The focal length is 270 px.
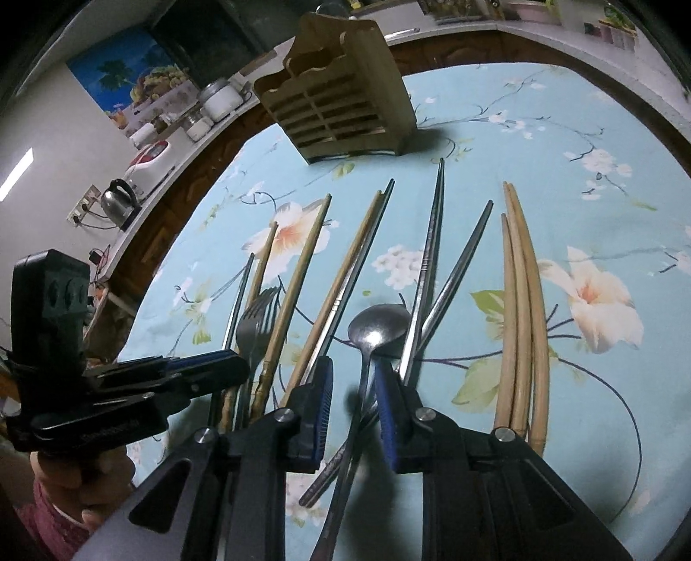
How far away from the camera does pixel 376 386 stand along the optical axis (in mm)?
105

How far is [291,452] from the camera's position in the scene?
68 mm

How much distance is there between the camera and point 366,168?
247 millimetres

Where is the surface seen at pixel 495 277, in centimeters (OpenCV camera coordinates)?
(8.0, -1.1, 13.3)

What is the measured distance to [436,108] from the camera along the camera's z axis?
0.870 feet

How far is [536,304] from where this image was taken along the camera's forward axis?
0.112 meters

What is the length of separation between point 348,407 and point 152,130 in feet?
6.673

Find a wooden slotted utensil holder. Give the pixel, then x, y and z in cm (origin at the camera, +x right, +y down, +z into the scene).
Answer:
[341, 110], at (-1.0, -18.4, 21.8)

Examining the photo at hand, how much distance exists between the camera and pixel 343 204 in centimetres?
22.9

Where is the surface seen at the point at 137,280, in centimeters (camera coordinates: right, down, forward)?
(-84.2, -6.1, 79.4)

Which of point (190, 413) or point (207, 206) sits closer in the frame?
point (190, 413)

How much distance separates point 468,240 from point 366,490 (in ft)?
0.504

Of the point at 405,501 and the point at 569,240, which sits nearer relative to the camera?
the point at 405,501

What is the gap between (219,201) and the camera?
1.345ft

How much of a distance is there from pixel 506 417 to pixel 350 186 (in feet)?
0.740

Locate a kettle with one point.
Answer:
(119, 203)

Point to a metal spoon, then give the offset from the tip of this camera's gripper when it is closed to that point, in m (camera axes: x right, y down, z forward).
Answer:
[378, 328], offset (0.014, -0.019, 0.014)

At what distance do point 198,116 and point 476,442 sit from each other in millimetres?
2057

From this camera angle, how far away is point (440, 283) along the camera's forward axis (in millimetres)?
147

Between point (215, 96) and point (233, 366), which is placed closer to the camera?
point (233, 366)
